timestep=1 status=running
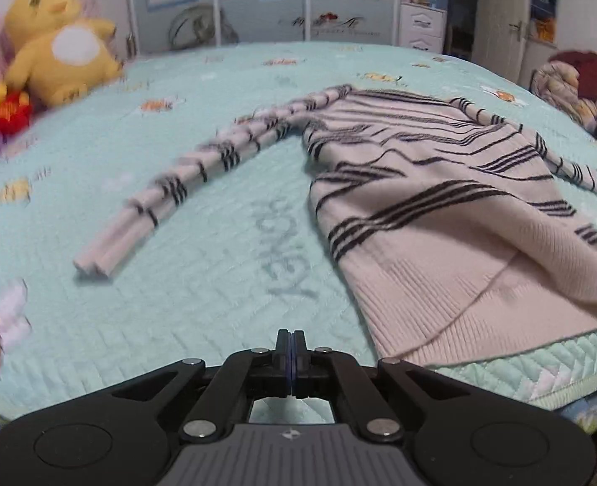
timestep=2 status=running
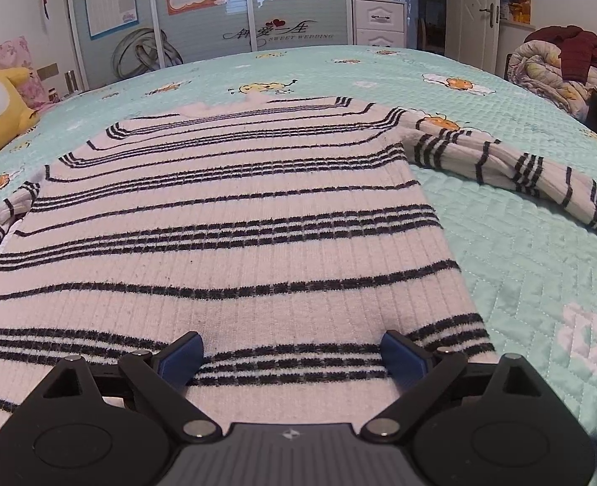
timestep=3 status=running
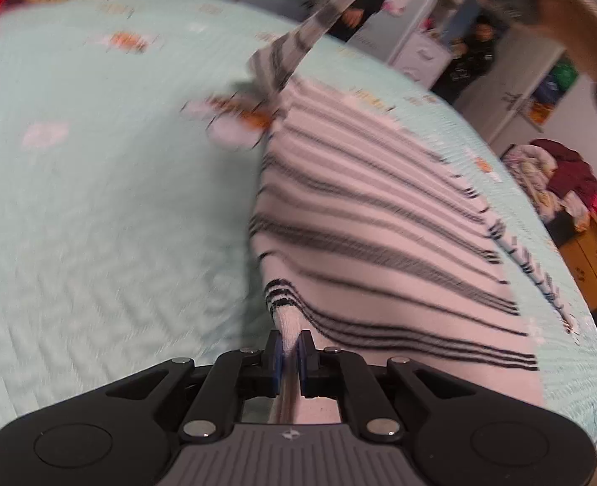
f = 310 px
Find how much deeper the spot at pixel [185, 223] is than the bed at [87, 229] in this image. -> 0.042m
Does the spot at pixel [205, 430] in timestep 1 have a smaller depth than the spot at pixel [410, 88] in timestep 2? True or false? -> true
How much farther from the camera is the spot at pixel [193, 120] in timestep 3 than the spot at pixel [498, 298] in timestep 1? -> 0.117m
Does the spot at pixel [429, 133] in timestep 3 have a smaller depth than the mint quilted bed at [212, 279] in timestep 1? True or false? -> false
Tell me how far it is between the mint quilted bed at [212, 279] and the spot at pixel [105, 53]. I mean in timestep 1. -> 1.262m
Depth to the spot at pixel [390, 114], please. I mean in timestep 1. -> 0.475m
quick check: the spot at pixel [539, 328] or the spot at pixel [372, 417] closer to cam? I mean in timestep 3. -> the spot at pixel [372, 417]
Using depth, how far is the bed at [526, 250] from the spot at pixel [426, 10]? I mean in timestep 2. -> 3.372m
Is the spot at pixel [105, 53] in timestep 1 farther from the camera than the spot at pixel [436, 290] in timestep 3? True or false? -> true
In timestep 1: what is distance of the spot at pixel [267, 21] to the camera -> 1.901m
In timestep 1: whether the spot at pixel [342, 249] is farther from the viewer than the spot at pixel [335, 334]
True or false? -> true
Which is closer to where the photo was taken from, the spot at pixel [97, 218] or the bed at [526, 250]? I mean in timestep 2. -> the bed at [526, 250]
